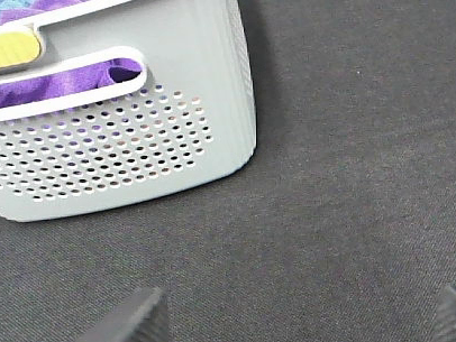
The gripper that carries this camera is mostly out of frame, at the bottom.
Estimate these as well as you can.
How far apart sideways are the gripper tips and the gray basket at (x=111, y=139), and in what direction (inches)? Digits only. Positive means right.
-5.2
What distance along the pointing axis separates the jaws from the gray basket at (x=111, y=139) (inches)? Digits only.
11.3
